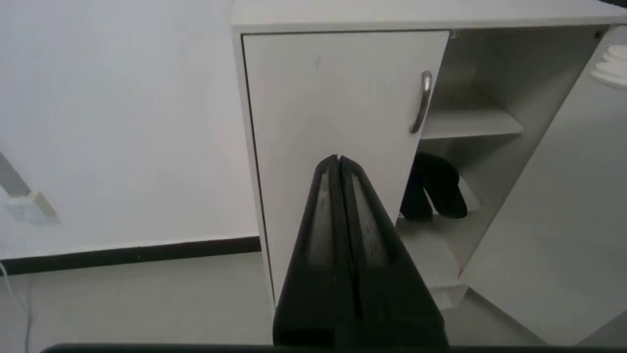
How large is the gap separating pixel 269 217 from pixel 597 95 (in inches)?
19.63

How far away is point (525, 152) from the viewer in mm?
572

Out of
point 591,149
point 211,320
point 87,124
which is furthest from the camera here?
point 211,320

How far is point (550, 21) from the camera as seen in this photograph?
0.375m

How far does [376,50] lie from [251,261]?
2.482 feet

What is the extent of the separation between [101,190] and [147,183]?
0.359ft

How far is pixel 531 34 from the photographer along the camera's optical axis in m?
0.541

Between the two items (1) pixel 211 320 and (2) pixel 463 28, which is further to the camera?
(1) pixel 211 320

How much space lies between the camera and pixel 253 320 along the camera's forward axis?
848mm

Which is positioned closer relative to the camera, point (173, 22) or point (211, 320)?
point (173, 22)

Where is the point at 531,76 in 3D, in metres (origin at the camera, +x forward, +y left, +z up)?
(0.549, -0.376, 0.175)

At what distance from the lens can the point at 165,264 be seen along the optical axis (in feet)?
3.086

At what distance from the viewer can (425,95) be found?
0.401 metres

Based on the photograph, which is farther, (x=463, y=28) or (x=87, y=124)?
(x=87, y=124)

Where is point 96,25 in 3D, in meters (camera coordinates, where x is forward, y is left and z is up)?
(0.544, 0.367, 0.260)

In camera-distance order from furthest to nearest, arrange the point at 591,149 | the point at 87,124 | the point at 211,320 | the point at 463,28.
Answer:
the point at 211,320, the point at 87,124, the point at 591,149, the point at 463,28

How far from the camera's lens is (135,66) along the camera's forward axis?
0.595 m

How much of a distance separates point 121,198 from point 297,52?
664 millimetres

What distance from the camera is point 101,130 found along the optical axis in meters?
0.668

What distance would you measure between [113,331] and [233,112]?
65.0cm

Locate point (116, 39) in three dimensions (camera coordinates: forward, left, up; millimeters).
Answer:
(561, 344, 244)

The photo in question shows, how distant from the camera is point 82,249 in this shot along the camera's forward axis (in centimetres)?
88.7

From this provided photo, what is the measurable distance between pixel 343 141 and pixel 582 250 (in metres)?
0.473
